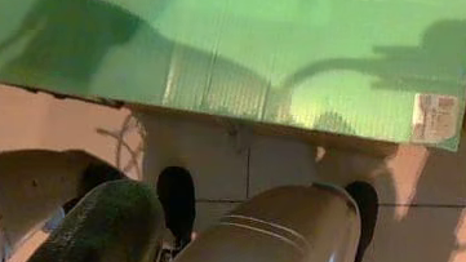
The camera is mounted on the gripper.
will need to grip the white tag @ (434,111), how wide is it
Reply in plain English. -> The span of the white tag @ (434,111) from edge to edge is 2.6 centimetres.
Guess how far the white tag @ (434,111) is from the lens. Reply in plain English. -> The white tag @ (434,111) lies at roughly 30.9 centimetres from the camera.
